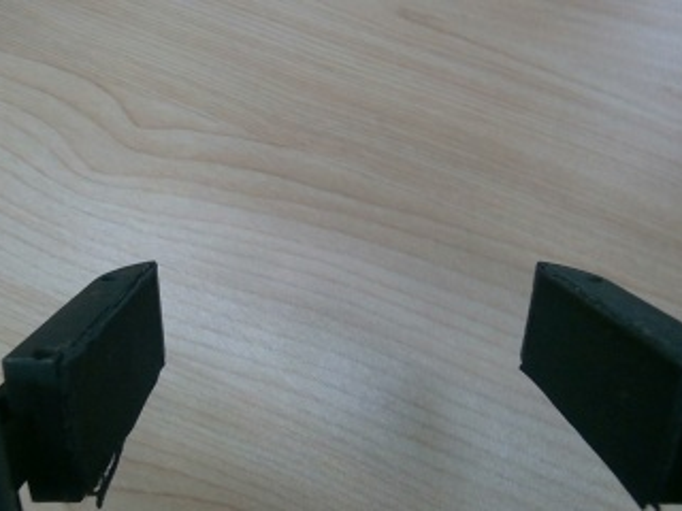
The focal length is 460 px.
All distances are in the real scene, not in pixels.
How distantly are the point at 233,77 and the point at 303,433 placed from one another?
0.464 feet

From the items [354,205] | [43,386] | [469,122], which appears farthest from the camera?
[469,122]

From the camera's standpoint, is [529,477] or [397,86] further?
[397,86]

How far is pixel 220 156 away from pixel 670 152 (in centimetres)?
17.4

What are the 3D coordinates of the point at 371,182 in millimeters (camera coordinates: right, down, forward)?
(11, -27, 172)

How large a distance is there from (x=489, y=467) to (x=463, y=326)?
4.1 centimetres

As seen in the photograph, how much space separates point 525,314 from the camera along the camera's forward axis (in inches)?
6.14

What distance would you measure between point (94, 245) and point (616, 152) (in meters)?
0.197

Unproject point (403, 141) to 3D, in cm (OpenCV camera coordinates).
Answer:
(2.4, -4.4, 18.1)

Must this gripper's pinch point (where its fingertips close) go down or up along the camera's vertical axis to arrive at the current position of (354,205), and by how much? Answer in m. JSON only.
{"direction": "up", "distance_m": 0.026}

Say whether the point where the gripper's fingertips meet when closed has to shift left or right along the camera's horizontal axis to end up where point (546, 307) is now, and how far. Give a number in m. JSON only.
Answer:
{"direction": "right", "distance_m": 0.040}

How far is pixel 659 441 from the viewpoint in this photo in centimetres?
7.0

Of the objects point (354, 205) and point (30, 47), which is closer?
point (354, 205)

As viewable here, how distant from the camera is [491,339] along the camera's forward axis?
0.151 m

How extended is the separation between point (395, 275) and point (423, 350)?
0.085 ft

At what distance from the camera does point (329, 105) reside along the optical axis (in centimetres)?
18.6

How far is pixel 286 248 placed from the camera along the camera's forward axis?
0.158 m

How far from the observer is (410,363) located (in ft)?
0.477

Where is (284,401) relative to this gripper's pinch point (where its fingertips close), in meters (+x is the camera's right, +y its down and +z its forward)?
(-0.017, 0.035, 0.024)

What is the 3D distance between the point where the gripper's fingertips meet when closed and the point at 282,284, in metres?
0.044

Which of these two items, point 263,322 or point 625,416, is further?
point 263,322

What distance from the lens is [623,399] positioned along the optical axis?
0.076 meters

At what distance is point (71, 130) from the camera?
171 mm

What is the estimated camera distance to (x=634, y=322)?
0.076 metres

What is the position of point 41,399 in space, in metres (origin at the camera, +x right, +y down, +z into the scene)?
(-0.041, 0.020, 0.060)

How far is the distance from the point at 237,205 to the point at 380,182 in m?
0.053

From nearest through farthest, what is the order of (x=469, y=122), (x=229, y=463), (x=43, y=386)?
(x=43, y=386) → (x=229, y=463) → (x=469, y=122)
